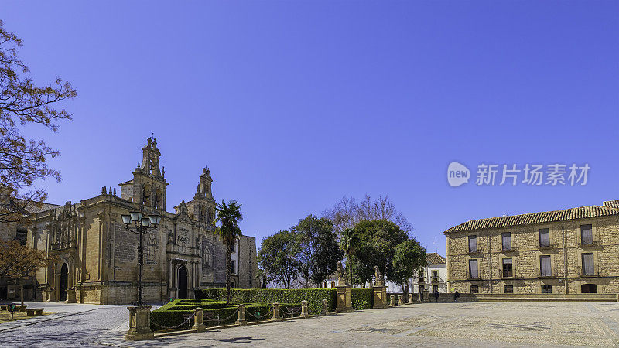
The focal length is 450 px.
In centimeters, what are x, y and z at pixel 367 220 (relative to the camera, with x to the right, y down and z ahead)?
(633, 506, 4909)

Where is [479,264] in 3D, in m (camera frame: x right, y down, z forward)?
(19.09, 10.13, 50.25)

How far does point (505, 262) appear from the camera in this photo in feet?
159

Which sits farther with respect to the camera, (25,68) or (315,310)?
(315,310)

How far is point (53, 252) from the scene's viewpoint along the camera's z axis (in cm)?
3847

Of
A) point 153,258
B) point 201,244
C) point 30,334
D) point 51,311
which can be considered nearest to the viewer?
point 30,334

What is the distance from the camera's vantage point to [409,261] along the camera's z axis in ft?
137

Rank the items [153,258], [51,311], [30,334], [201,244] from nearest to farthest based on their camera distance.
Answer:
[30,334] < [51,311] < [153,258] < [201,244]

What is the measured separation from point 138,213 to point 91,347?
16.7 ft

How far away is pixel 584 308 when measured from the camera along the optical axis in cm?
2955

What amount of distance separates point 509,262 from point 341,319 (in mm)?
31339

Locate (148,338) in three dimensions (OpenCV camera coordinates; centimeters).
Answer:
(-557, 567, 1542)

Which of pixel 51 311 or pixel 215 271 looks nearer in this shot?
pixel 51 311

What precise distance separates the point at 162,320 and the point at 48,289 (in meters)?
27.3

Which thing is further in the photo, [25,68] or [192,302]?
[192,302]

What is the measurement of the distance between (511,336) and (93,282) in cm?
3106

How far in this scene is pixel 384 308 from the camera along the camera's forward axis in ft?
111

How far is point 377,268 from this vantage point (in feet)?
121

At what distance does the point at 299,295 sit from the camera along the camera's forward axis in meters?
31.1

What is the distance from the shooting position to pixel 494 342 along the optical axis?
45.2ft

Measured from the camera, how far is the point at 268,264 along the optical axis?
47375 mm

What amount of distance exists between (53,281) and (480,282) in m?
42.7

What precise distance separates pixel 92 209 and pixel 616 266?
47.3 m
